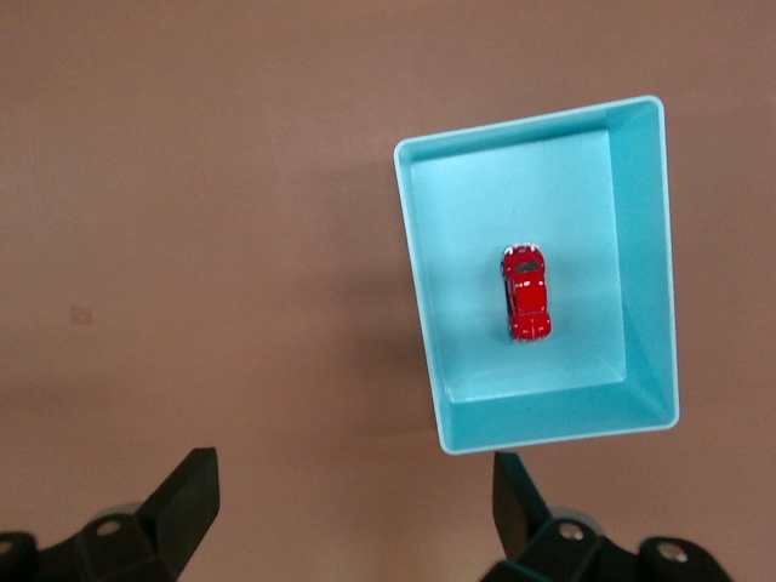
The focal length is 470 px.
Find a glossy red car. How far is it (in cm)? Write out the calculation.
Pixel: (521, 263)
Opposite edges: (521, 244), (530, 339)
Apparent size = sqrt((530 - 521)^2 + (339 - 244)^2) = 95 px
Real size ≈ 10.7 cm
Distance = focal length * real size / apparent size = 470 * 10.7 / 95 = 52.9 cm
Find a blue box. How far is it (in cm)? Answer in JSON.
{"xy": [572, 182], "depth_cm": 52.3}
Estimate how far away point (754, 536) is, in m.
0.591
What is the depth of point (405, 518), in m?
0.619
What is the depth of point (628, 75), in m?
0.497
